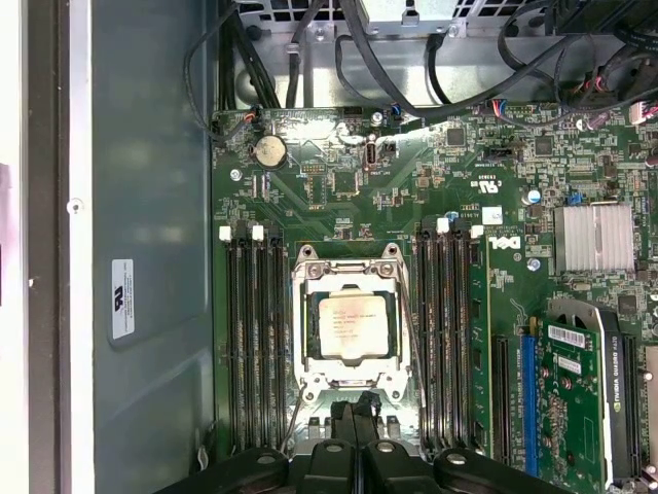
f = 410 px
Along the camera's viewing axis, the cpu at 352,327 is 25.9 cm out.
Along the camera's viewing axis, point 296,424 is 26.6 cm out.
Along the camera's viewing axis, point 298,377 is 26.5 cm out.
Along the camera's viewing axis, point 617,372 is 19.7 cm out.
Along the camera's viewing axis, point 381,146 is 26.9 cm out.
